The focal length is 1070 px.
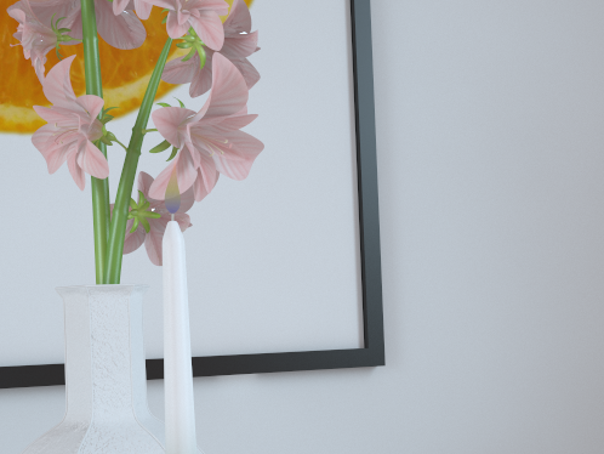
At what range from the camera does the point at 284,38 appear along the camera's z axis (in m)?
1.20

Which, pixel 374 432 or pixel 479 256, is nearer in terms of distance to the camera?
pixel 374 432

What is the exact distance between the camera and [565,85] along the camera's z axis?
1.39m

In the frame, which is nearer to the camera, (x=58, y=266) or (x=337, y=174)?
(x=58, y=266)

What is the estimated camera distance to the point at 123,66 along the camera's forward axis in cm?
111

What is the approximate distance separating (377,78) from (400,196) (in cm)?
14

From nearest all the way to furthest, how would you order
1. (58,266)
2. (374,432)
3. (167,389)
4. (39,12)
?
(167,389) → (39,12) → (58,266) → (374,432)

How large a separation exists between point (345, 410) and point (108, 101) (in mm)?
426

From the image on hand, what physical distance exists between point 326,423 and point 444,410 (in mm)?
158

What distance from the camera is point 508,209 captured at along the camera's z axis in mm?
1330

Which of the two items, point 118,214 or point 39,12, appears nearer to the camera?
point 118,214

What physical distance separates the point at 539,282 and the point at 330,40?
1.31 feet

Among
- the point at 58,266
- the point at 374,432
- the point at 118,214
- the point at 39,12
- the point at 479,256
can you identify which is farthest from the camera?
the point at 479,256

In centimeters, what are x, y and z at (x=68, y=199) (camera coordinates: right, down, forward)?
(-23, -3, 107)

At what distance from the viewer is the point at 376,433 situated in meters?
1.21

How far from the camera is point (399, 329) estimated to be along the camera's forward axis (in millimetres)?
1242

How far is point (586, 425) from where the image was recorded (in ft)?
4.44

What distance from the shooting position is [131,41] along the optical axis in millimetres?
768

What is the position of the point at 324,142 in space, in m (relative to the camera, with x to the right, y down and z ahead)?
(0.02, -0.09, 1.21)

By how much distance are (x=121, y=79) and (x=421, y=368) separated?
474 mm

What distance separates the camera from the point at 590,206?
4.56ft

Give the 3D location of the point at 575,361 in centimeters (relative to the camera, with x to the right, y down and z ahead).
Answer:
(35, 17, 136)

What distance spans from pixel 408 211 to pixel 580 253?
0.86 ft
